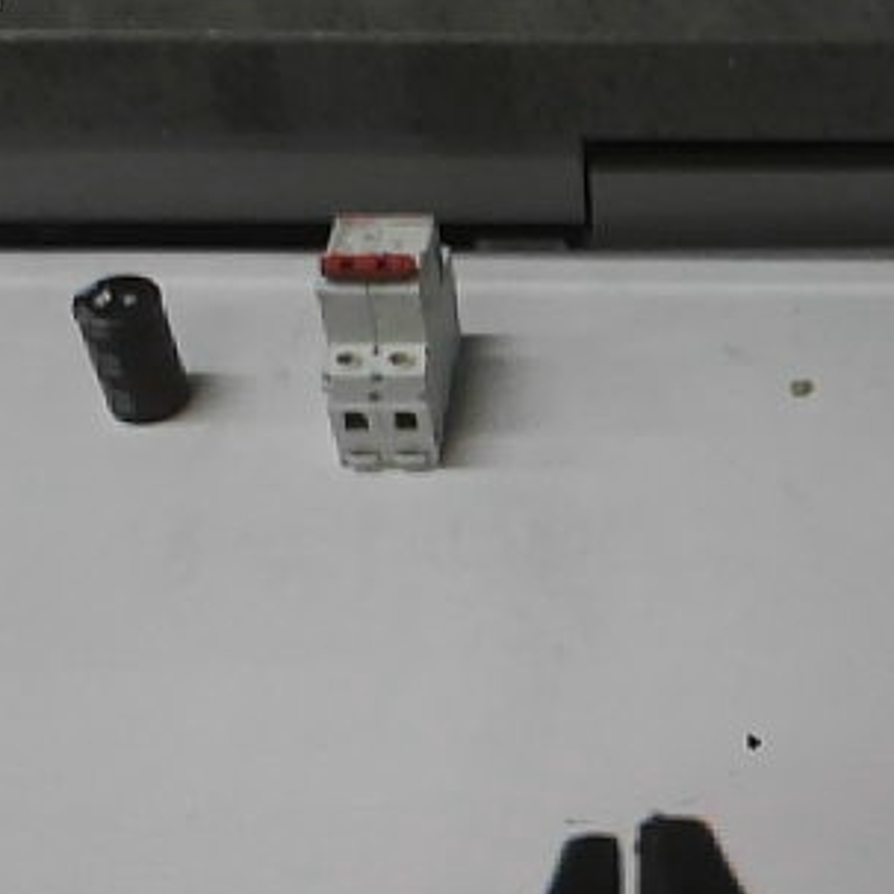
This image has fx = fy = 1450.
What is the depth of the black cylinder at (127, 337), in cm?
49.9
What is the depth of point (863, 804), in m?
0.403
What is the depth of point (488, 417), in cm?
53.1
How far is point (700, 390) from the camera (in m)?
0.539
